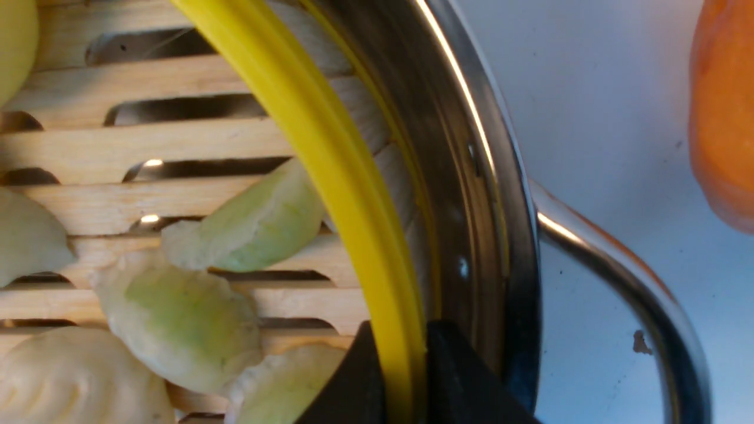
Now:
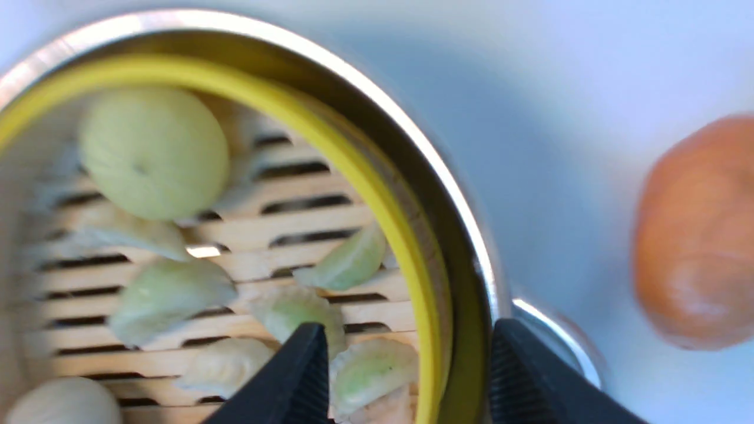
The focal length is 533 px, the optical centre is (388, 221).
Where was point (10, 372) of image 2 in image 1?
out of view
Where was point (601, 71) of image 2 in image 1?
out of view
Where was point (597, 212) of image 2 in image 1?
[639, 48]
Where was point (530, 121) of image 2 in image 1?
out of view
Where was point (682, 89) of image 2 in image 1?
out of view
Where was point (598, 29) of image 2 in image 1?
out of view
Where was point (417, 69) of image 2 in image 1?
out of view
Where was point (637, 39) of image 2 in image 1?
out of view
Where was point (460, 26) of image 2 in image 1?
out of view
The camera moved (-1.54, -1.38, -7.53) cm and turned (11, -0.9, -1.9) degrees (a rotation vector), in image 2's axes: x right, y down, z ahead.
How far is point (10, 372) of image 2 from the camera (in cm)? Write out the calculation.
Same point in image 1: out of view, so can't triangulate
Estimated depth ≈ 24.6 cm
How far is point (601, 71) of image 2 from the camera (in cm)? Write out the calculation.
Same point in image 1: out of view, so can't triangulate
Estimated depth ≈ 23.5 cm
